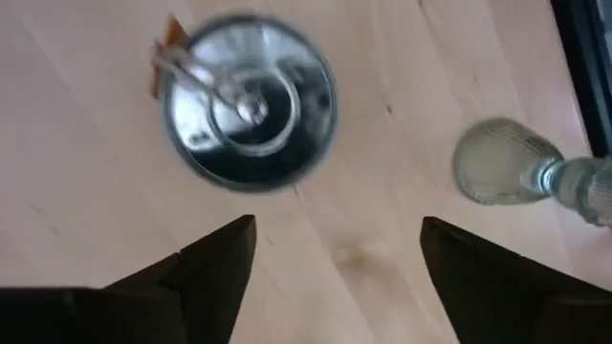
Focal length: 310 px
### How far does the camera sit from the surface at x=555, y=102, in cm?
Maybe 24.8 centimeters.

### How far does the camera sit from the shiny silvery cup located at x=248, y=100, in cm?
Maybe 13.4 centimeters.

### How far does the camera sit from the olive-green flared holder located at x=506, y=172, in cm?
Maybe 21.7 centimeters.

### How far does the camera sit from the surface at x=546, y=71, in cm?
Maybe 24.2 centimeters.

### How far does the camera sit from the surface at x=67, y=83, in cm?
Maybe 20.2 centimeters.

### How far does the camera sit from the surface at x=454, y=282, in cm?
Maybe 8.5 centimeters.

